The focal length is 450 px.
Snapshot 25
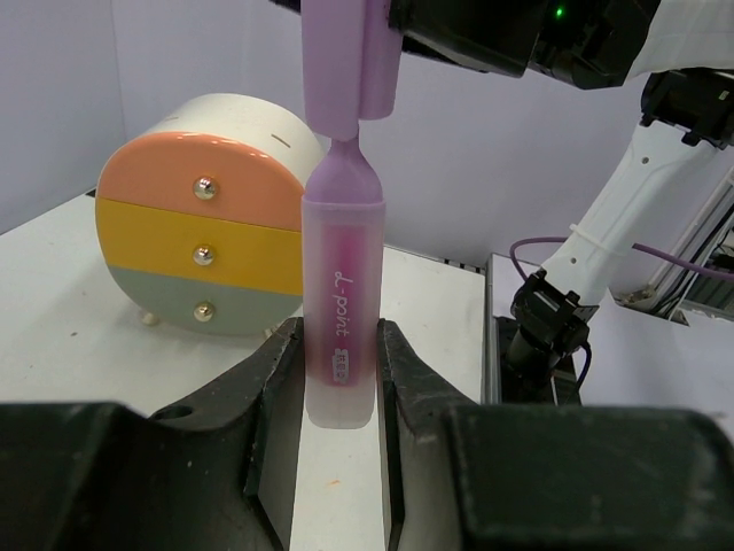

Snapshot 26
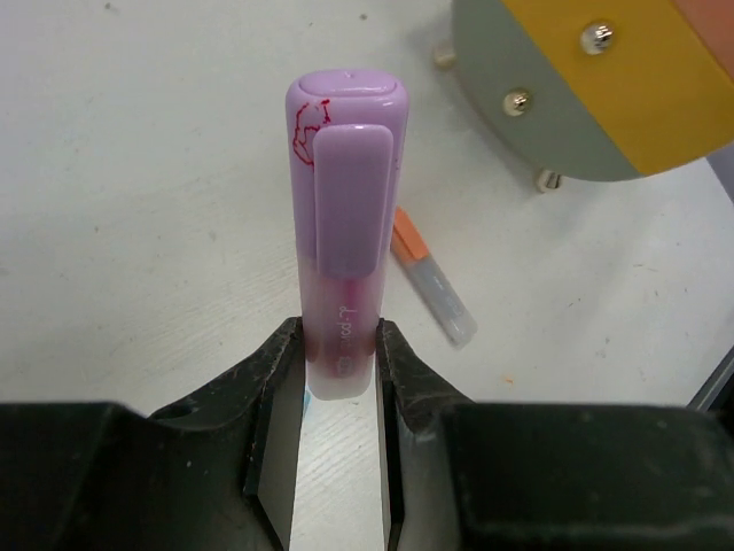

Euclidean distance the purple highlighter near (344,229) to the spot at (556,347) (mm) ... 360
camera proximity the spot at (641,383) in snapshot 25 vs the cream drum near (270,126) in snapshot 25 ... cream drum near (270,126) in snapshot 25
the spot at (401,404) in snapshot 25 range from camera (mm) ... 79
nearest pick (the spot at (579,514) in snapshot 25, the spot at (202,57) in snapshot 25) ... spot at (579,514) in snapshot 25
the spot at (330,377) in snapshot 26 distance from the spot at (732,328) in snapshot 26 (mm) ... 574
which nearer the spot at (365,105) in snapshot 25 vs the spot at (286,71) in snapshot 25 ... spot at (365,105) in snapshot 25
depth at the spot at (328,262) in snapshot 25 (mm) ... 129
